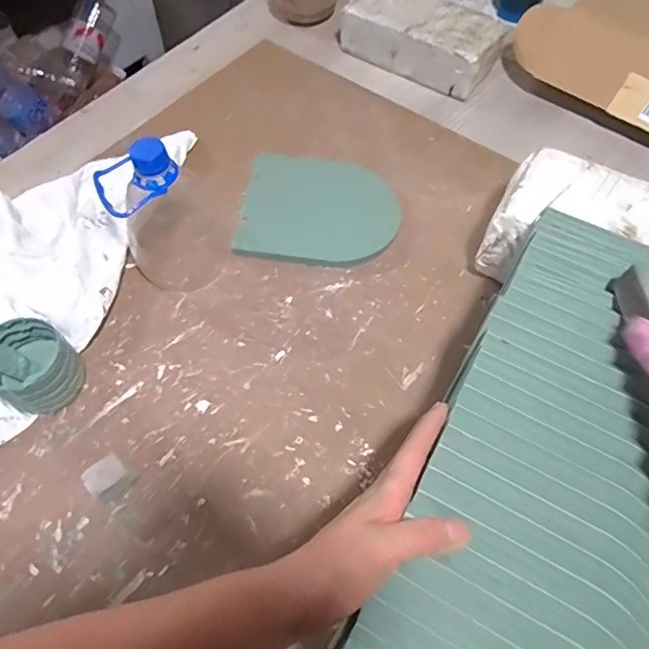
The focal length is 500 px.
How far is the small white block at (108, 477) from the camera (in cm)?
39.7
